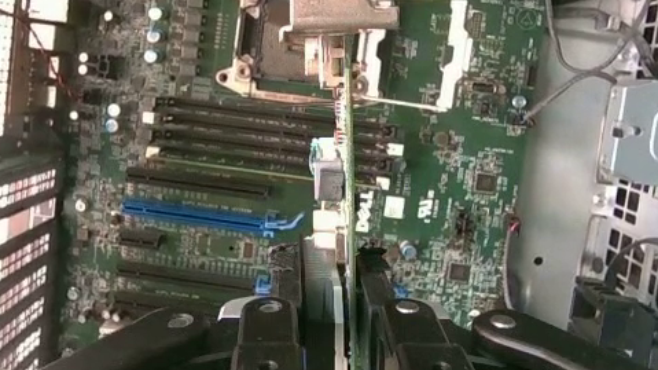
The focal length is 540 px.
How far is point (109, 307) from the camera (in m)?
0.347
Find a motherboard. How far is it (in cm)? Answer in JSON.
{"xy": [253, 142], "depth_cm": 33.3}
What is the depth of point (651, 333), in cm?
25.9
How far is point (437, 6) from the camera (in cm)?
32.9
